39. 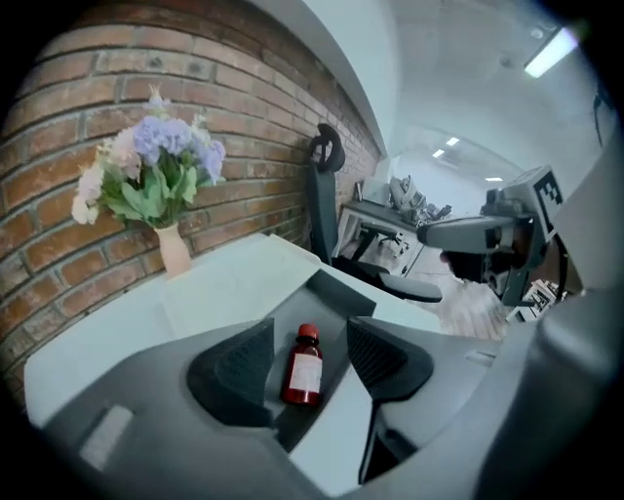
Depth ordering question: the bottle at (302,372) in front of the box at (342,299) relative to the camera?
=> Yes
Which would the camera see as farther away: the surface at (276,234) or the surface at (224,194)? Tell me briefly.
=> The surface at (276,234) is more distant.
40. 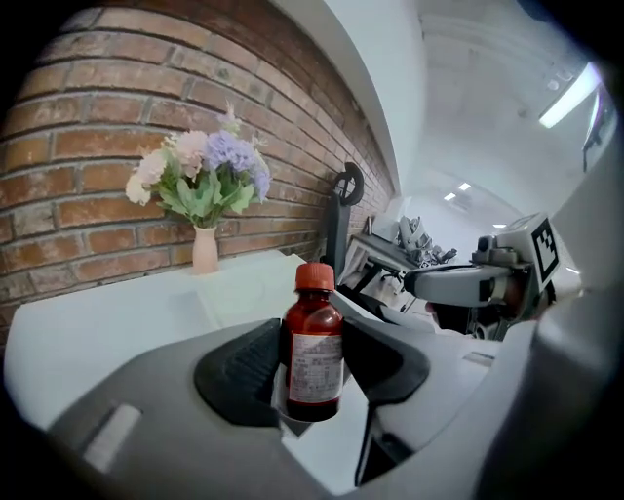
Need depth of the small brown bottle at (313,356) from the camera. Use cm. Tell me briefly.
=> I'd say 7.7 centimeters.
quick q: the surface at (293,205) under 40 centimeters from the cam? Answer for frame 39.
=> No
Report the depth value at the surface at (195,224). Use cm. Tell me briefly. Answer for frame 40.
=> 24.1 centimeters.
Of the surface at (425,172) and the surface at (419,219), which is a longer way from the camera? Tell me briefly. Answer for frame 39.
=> The surface at (425,172) is farther.
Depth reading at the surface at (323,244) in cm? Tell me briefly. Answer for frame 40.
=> Approximately 88.9 centimeters.
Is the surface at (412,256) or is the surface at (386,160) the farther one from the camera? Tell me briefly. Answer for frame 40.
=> That's the surface at (412,256).
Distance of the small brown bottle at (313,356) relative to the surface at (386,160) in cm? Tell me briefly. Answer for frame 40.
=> Straight line: 133.0 centimeters.
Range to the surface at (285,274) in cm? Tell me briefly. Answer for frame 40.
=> I'd estimate 30.9 centimeters.
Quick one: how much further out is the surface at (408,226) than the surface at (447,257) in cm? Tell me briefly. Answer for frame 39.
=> Approximately 86.8 centimeters.
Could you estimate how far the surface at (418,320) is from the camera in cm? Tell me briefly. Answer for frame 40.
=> Somewhere near 43.6 centimeters.
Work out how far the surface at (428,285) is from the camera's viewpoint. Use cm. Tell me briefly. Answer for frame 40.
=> I'd say 11.7 centimeters.
